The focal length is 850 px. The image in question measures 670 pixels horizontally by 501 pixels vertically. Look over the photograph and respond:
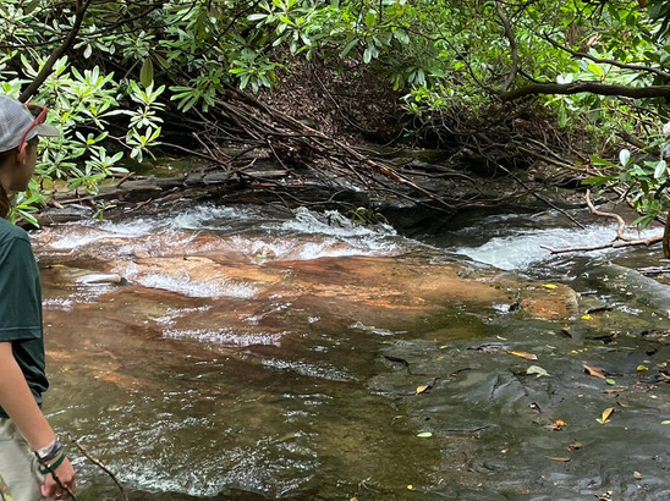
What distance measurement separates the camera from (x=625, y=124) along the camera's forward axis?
8.61 meters

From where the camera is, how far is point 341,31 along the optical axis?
900 cm

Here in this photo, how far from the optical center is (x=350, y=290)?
8.35m

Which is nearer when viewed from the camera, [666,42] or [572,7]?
[666,42]

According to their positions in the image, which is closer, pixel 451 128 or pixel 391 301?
pixel 391 301

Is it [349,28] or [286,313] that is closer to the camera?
[286,313]

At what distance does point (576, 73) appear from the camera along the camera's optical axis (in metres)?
6.44

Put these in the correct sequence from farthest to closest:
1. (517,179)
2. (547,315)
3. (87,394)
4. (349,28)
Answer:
(517,179) > (349,28) > (547,315) > (87,394)

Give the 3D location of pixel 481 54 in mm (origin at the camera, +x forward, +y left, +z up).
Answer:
(10484, -1793, 2427)

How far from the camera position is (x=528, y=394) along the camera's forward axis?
218 inches

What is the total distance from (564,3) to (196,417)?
504 cm

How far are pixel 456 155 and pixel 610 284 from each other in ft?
23.7

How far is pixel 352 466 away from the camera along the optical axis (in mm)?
4698

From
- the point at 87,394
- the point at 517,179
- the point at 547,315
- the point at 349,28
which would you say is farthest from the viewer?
the point at 517,179

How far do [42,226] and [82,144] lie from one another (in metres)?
3.68

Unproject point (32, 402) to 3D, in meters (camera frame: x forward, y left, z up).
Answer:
(2.54, 0.92, -0.46)

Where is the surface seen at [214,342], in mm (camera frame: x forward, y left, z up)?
(6691, 955, -724)

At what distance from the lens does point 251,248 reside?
1008cm

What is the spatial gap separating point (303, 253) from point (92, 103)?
4.08 metres

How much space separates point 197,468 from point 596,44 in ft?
16.1

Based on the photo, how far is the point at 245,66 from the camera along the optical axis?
10.5 metres

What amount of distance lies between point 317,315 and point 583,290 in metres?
2.87

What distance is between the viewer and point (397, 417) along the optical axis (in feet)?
17.6
